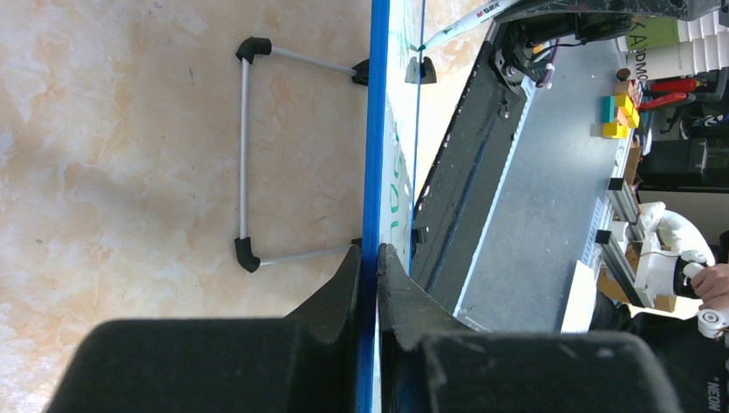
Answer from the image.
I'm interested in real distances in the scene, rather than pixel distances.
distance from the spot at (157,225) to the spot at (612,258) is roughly 855 mm
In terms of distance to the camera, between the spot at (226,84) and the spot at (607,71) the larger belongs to the spot at (607,71).
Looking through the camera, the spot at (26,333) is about 190 mm away.
